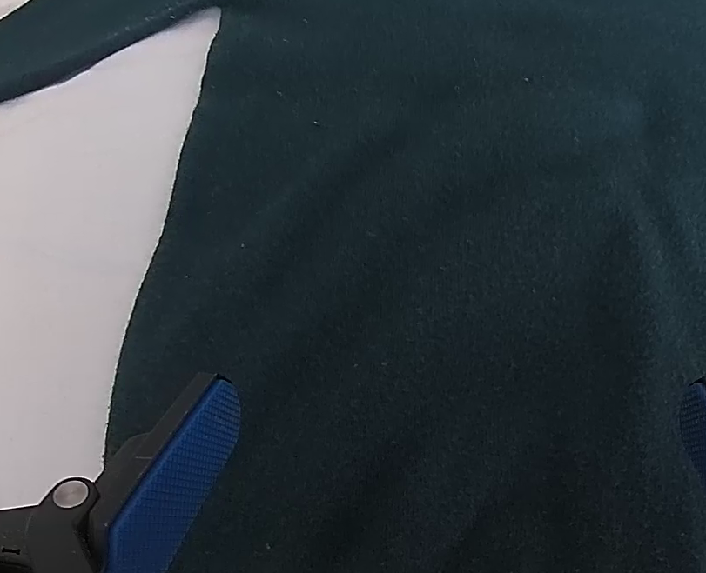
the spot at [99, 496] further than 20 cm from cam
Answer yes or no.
No.
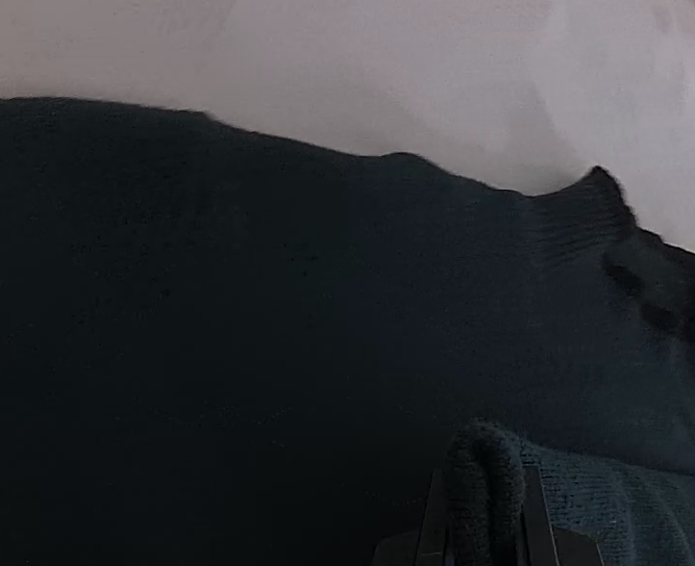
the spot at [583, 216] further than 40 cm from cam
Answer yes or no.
No.
